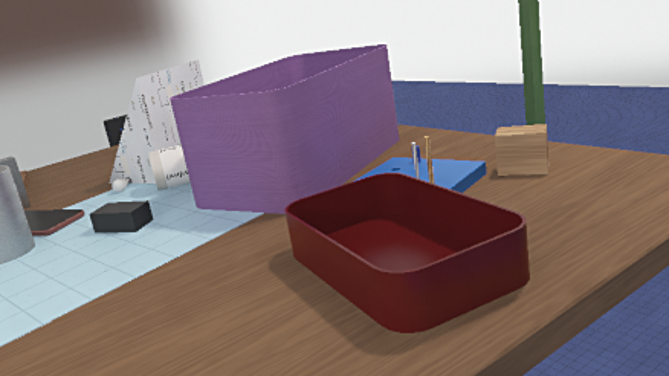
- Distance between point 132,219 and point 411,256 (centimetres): 36.3 cm
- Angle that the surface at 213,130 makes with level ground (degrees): 90°
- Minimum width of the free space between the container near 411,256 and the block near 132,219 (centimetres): 23.9 cm
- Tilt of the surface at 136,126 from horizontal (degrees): 90°
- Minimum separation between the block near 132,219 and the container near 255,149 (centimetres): 5.7 cm
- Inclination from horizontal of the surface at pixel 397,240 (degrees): 0°
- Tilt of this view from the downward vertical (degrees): 71°
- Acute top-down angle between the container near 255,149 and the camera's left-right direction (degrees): 62°
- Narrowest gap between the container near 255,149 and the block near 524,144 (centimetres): 18.3 cm
